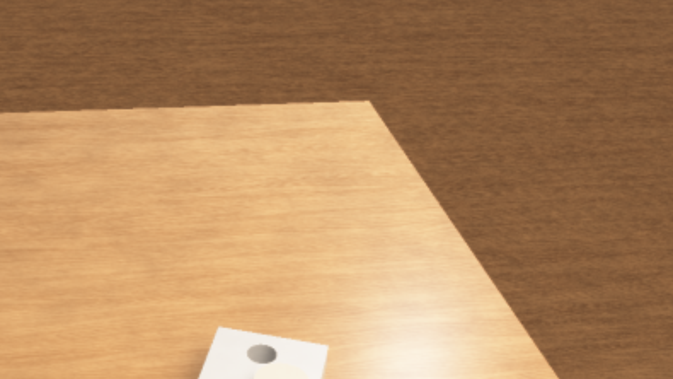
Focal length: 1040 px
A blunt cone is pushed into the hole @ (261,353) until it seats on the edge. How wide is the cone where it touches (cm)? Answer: 2.7
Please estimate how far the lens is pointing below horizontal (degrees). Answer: 29
